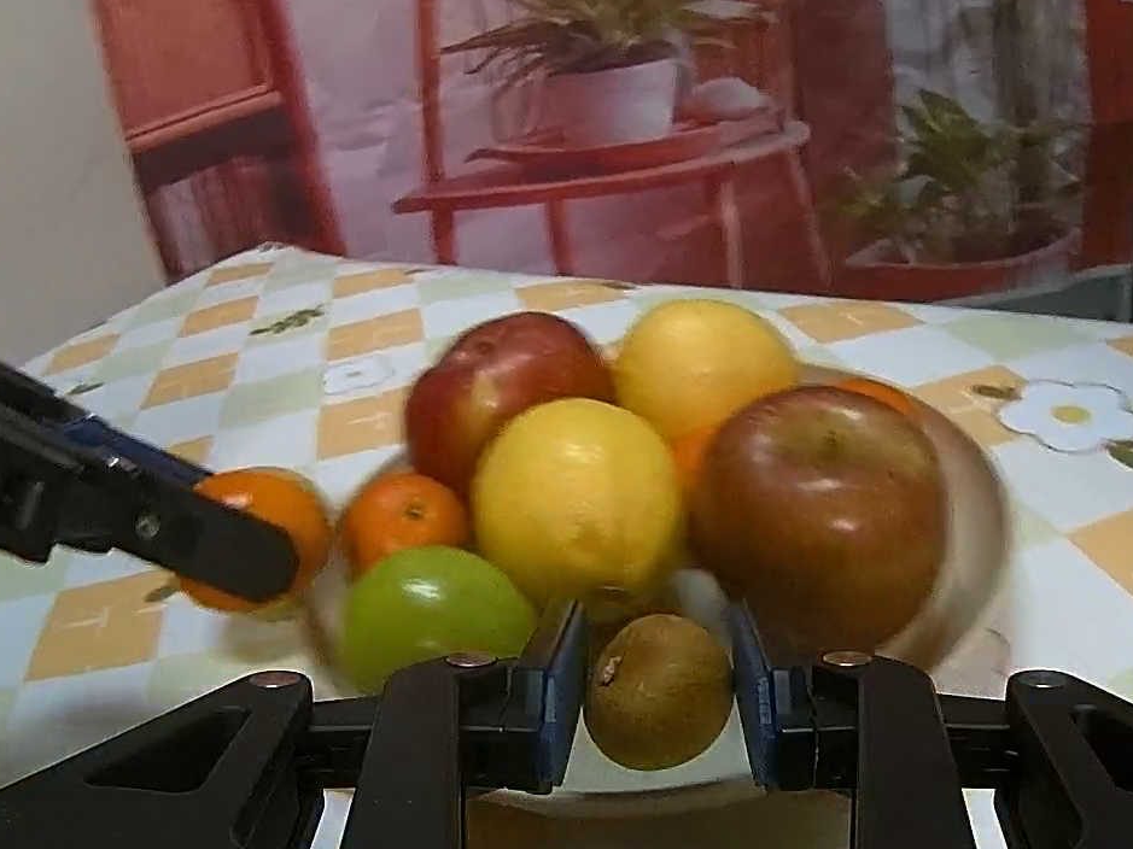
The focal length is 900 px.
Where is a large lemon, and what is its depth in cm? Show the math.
Pixel: (577, 489)
Endpoints: (474, 523), (678, 481)
Size in the image = sqrt((678 - 474)^2 + (523 - 481)^2) = 208 px
Actual size ≈ 5.3 cm
Depth = focal length * actual size / size in the image = 900 * 5.3 / 208 = 22.9 cm
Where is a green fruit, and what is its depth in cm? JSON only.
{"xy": [430, 602], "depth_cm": 18.8}
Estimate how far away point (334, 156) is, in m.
0.860
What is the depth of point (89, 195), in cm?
107.7
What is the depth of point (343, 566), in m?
0.247
